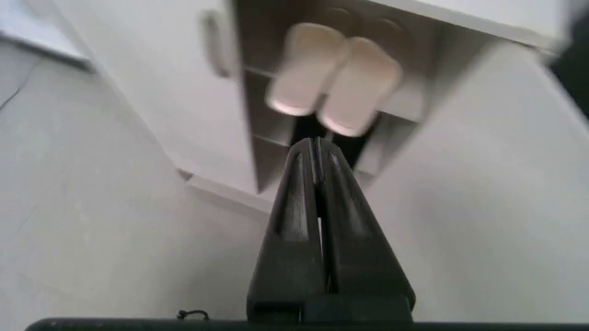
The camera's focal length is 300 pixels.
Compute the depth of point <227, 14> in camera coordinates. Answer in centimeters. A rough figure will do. Its depth is about 32 cm.
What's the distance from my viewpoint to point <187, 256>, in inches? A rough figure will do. 38 in or so.
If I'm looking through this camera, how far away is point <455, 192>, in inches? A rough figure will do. 14 in from the camera.
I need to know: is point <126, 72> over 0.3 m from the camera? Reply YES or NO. YES.
